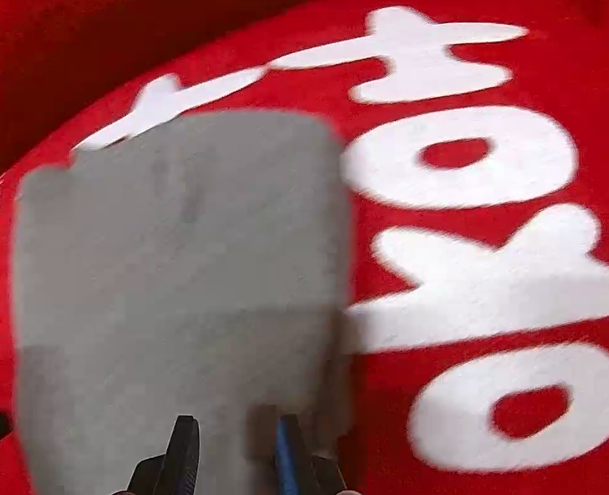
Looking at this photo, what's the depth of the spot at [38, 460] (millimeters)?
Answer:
Close to 179 mm.
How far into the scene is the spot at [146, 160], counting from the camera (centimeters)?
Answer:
21.8 cm or so.
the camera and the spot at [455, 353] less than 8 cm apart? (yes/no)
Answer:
No
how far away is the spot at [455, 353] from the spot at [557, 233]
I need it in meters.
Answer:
Best guess: 0.088 m.
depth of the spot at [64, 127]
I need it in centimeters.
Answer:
About 34.0 cm.
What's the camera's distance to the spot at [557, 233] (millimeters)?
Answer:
About 177 mm.
